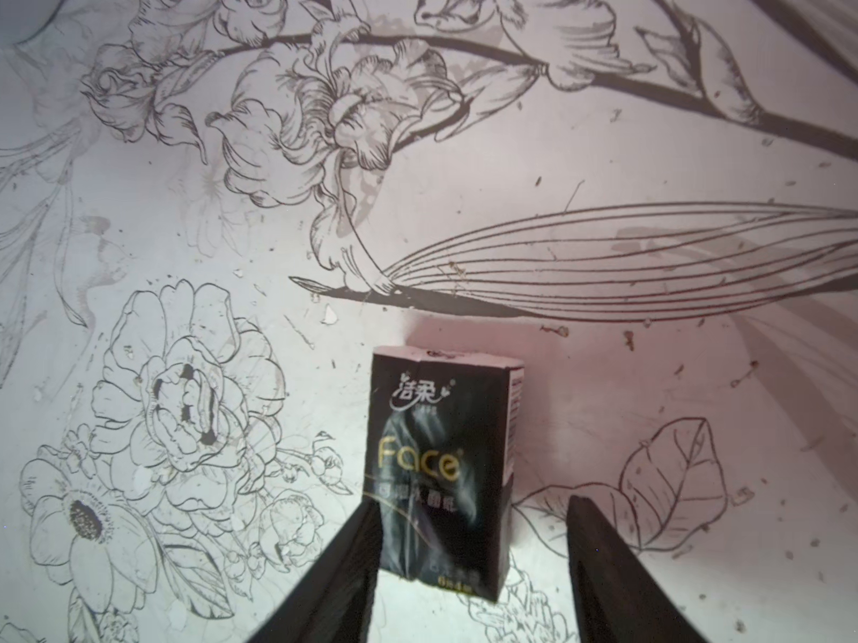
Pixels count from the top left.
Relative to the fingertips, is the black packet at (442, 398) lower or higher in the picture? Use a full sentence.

The black packet at (442, 398) is higher in the picture.

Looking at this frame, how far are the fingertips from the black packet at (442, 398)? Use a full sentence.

The distance separating the black packet at (442, 398) from the fingertips is 0.031 metres.

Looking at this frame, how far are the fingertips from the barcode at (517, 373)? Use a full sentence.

The distance separating the barcode at (517, 373) from the fingertips is 0.040 metres.

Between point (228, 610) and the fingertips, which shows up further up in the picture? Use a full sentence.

The fingertips are further up in the picture.

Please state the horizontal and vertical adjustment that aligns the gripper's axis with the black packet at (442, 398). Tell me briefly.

Go 0.010 metres left and 0.021 metres up.

